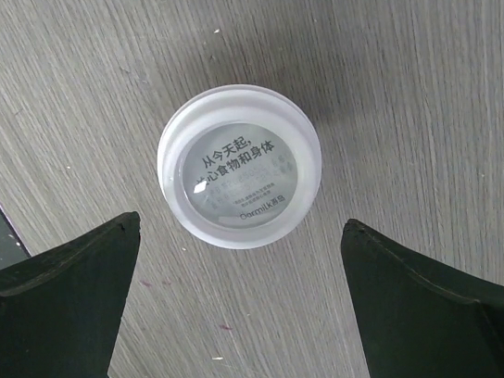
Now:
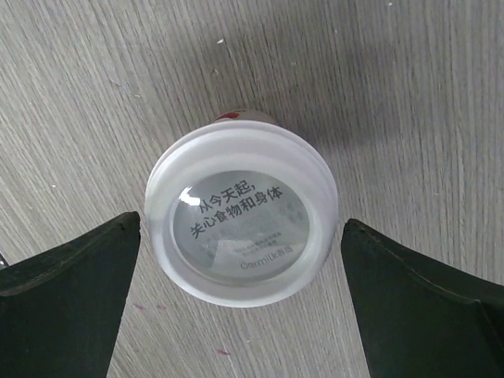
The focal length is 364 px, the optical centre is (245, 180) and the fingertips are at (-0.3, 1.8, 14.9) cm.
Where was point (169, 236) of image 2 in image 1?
[179, 189]
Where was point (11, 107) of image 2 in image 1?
[32, 94]
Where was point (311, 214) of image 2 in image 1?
[298, 163]
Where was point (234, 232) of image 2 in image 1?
[234, 184]
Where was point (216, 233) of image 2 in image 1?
[218, 187]
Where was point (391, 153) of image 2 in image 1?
[369, 127]
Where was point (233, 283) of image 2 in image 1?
[235, 229]
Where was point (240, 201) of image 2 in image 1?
[239, 156]
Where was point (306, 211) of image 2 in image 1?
[294, 160]
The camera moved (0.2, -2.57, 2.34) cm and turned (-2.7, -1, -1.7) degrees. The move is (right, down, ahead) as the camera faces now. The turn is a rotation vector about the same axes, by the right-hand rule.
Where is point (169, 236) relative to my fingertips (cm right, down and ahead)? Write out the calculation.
Same point in image 1: (179, 189)
Lens distortion: small
With the camera's turn undone = (179, 189) rotated by (2.7, 1, 1.7) degrees = (186, 170)
Disparity in y = 170 − 236 = -66 px
Pixels from centre = 170 − 180 = -10 px
Depth = (focal length × move down − pixels from centre × move ahead) ÷ disparity = (364 × (-2.57) − (-10) × 2.34) ÷ (-66) = (-935.48 − (-23.4)) ÷ (-66) = -912.08 ÷ (-66) = 13.8 cm
Right of the camera = (x − centre x) × depth ÷ focal length = (169 − 245) × 13.8 ÷ 364 = -2.9 cm
Down from the camera = (y − centre y) × depth ÷ focal length = (236 − 180) × 13.8 ÷ 364 = 2.1 cm
From the fingertips = (right, down, depth) − fingertips = (-2.9, 2.1, 13.8) − (-0.3, 1.8, 14.9) = (-2.6, 0.3, -1.1) cm
Is that point where the fingertips would close? maybe
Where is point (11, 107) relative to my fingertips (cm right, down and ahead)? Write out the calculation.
Same point in image 1: (32, 94)
Lens distortion: small
With the camera's turn undone = (32, 94) rotated by (2.7, 1, 1.7) degrees = (41, 70)
Disparity in y = 70 − 107 = -37 px
Pixels from centre = 70 − 180 = -110 px
Depth = (focal length × move down − pixels from centre × move ahead) ÷ disparity = (364 × (-2.57) − (-110) × 2.34) ÷ (-37) = (-935.48 − (-257.4)) ÷ (-37) = -678.08 ÷ (-37) = 18.3 cm
Right of the camera = (x − centre x) × depth ÷ focal length = (11 − 245) × 18.3 ÷ 364 = -11.8 cm
Down from the camera = (y − centre y) × depth ÷ focal length = (107 − 180) × 18.3 ÷ 364 = -3.7 cm
From the fingertips = (right, down, depth) − fingertips = (-11.8, -3.7, 18.3) − (-0.3, 1.8, 14.9) = (-11.5, -5.5, 3.4) cm
Is that point where the fingertips would close? no
